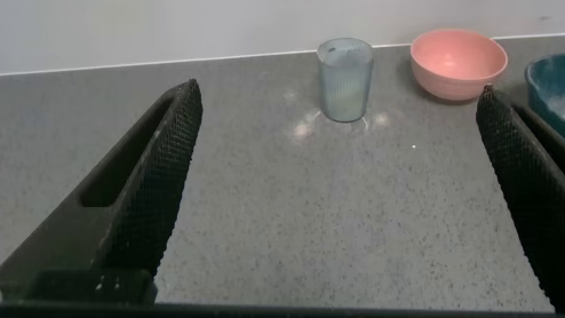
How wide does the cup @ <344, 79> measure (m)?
0.075 metres
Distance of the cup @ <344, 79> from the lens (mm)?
505 millimetres
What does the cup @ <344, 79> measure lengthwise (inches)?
5.1 inches
